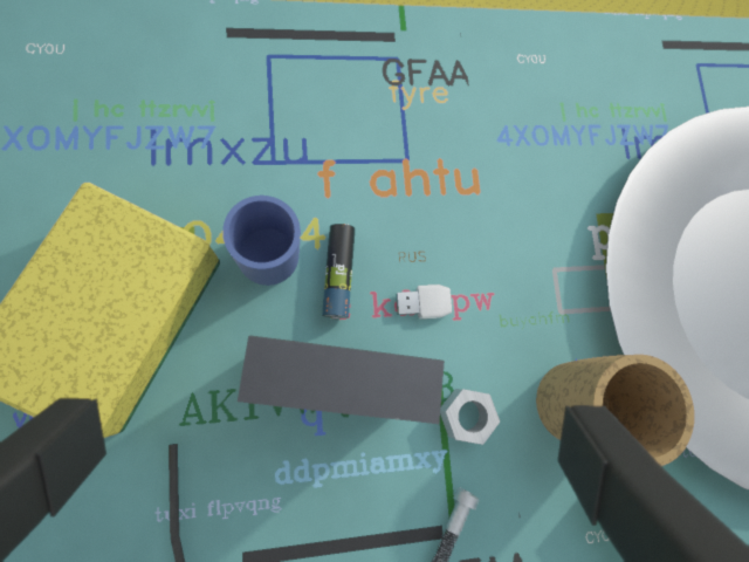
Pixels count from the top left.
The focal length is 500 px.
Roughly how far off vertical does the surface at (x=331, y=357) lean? about 90 deg
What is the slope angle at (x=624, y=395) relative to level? about 87 deg
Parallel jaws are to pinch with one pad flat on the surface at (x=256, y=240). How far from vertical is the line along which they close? about 1 deg
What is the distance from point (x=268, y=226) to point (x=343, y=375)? about 0.11 m
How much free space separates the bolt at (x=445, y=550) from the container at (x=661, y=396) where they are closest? about 0.05 m
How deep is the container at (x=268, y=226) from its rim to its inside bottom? about 0.04 m
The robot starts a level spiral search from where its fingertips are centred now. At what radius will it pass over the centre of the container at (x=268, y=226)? about 0.08 m
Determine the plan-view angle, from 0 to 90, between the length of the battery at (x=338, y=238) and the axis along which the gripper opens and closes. about 87 deg
